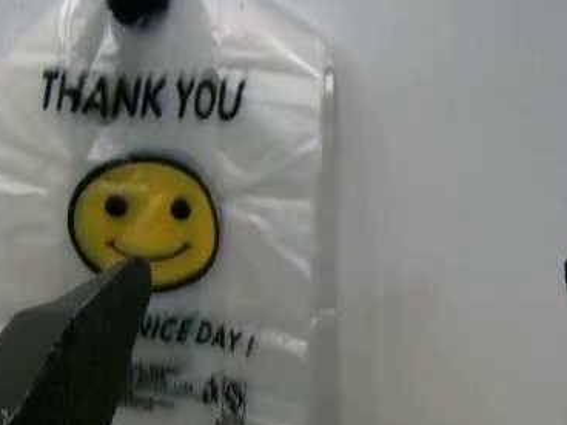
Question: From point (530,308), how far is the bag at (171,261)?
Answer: About 302 mm.

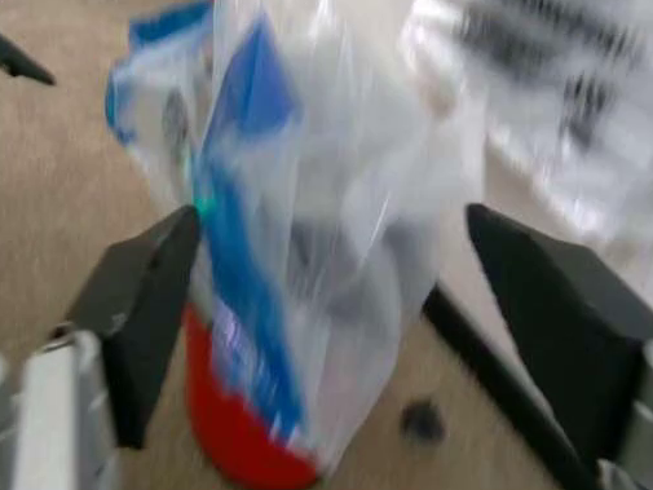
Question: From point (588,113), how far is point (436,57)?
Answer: About 186 mm.

